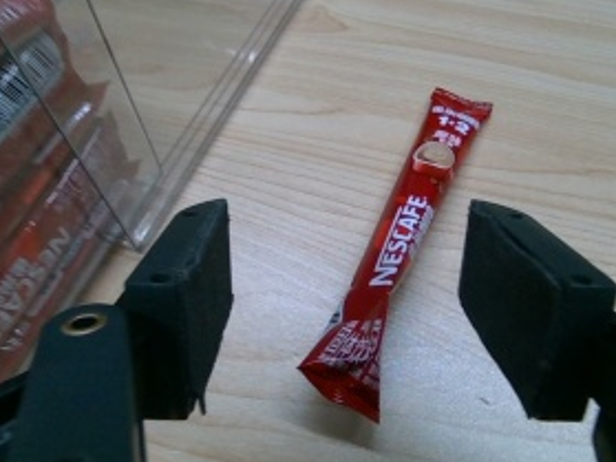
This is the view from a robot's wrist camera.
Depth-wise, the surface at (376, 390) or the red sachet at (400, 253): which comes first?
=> the surface at (376, 390)
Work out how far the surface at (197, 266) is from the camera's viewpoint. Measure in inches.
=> 3.2in
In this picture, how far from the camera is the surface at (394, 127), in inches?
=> 8.3in
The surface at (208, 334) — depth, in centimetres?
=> 8.7cm
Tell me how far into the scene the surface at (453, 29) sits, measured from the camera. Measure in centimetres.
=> 25.0cm
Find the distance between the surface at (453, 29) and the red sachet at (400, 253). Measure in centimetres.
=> 15.2cm
